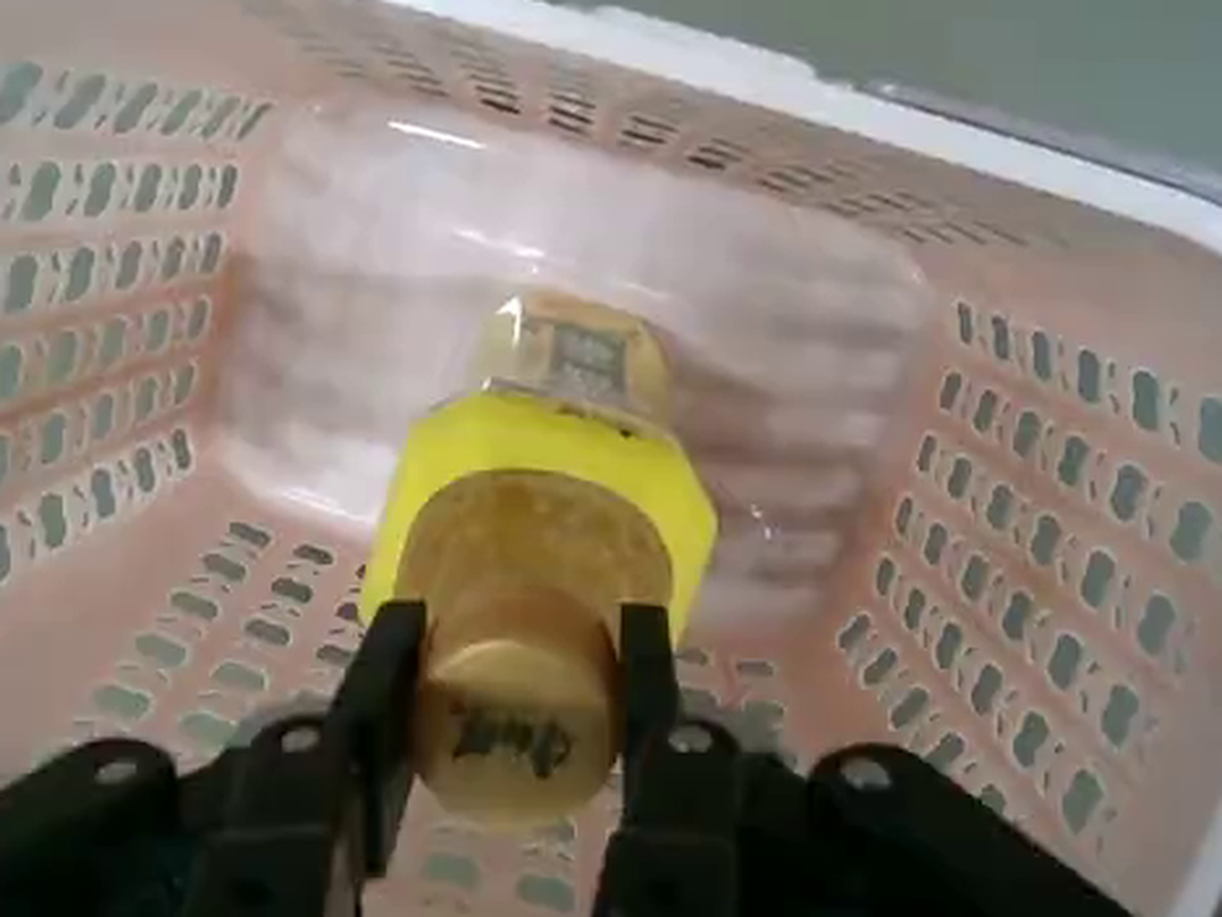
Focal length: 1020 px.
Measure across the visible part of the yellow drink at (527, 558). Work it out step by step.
Physical size: about 5.8 cm
Edges: (383, 512), (686, 609)
Apparent size = sqrt((686 - 383)^2 + (609 - 512)^2) = 318 px
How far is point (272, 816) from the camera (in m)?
0.094
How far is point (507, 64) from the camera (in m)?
0.211
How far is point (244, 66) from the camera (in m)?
0.269
